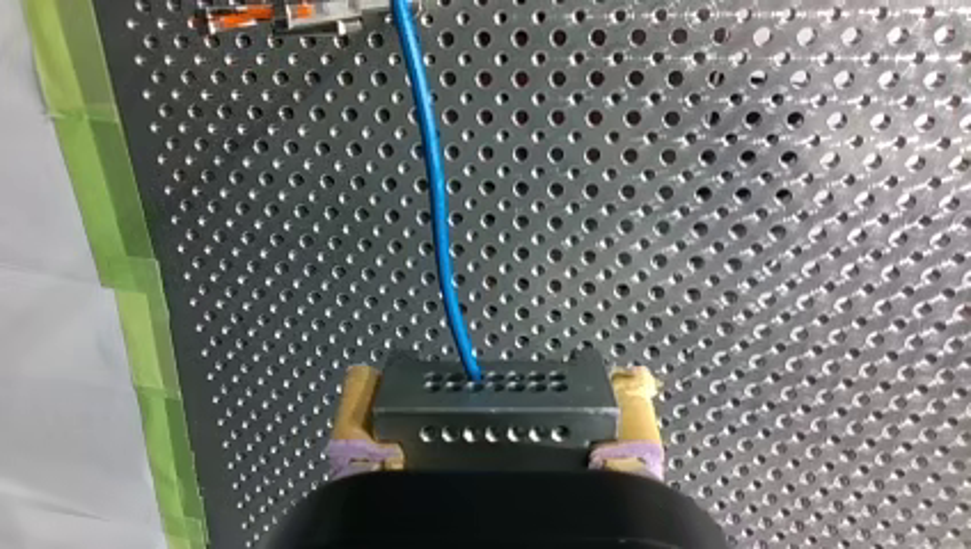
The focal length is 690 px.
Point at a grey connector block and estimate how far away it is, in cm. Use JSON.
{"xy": [520, 419], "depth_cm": 11.3}
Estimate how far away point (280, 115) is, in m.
0.408
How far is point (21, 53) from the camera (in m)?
0.430
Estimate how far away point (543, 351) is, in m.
0.437
